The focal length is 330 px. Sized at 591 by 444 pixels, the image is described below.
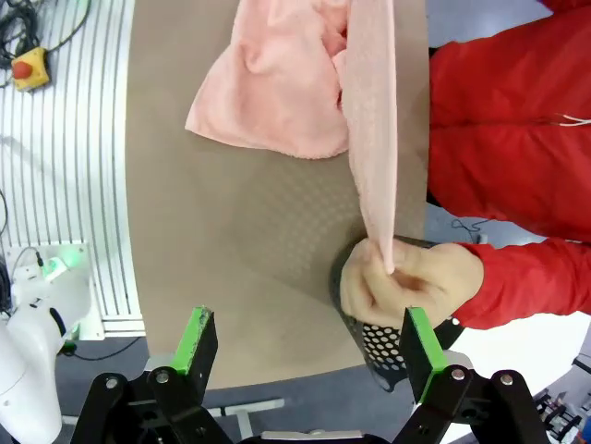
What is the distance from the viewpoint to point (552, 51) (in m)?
0.361

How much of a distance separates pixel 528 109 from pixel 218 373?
2.540 ft

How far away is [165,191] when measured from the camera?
1.799 feet

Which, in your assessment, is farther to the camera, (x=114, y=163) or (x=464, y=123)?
(x=114, y=163)

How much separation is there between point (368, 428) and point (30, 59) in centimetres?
266.6

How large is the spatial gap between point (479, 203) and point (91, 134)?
2.741ft

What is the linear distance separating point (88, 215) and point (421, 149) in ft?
2.434

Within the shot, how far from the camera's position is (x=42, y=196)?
599 mm

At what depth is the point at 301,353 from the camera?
2.287ft

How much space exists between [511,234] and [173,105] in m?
2.350

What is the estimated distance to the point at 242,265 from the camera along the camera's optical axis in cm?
61.6

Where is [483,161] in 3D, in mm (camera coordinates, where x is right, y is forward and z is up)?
(341, 536, 121)

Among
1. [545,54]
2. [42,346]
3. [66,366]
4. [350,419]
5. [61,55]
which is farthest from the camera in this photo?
[350,419]

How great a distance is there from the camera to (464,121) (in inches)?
22.45

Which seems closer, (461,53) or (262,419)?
(461,53)

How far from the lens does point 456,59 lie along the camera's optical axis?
0.570m

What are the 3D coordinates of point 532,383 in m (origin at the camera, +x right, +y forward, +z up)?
(1.055, 1.111, -0.696)

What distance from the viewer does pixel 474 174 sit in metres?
0.575

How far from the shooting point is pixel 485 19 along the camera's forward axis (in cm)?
162.0

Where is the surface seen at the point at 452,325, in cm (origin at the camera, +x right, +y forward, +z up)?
(29.9, 57.4, -18.6)

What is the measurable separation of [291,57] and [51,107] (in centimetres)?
54.0

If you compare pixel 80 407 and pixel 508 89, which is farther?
pixel 80 407

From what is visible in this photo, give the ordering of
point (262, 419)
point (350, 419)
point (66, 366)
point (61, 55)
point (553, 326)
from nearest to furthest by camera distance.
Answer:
point (61, 55) → point (553, 326) → point (66, 366) → point (262, 419) → point (350, 419)
